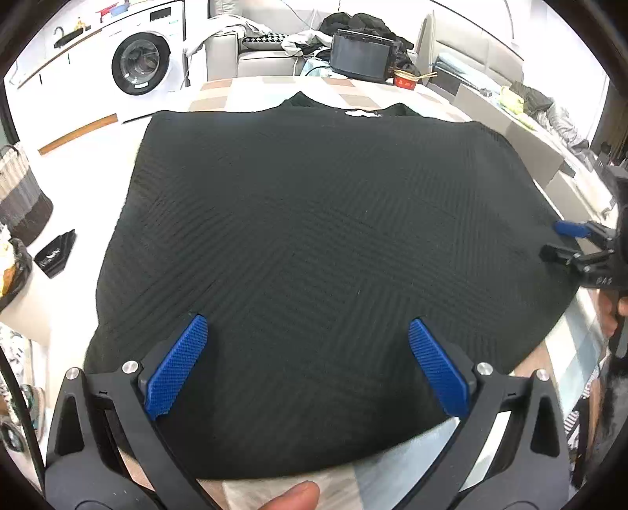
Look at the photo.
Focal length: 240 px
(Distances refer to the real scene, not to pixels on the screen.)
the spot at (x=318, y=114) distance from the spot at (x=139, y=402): 29.7 cm.
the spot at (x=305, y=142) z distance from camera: 21.1 cm.
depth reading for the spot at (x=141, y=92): 109.3 cm.
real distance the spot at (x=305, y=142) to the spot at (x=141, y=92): 171.6 cm.
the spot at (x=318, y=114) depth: 25.6 cm.
